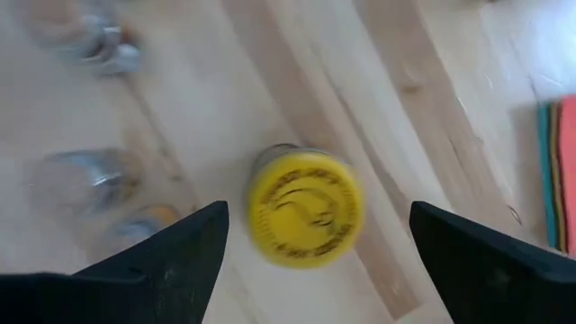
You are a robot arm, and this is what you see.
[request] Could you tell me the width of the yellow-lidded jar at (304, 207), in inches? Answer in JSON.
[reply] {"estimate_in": 1.9}
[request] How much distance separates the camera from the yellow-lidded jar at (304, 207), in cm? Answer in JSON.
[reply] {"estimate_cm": 11.6}
